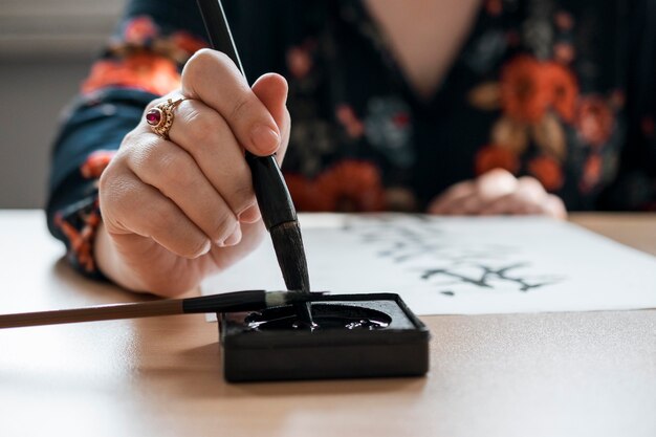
Q1. the gold ring or the black rectangular ink tray nearer to camera
A1. The black rectangular ink tray.

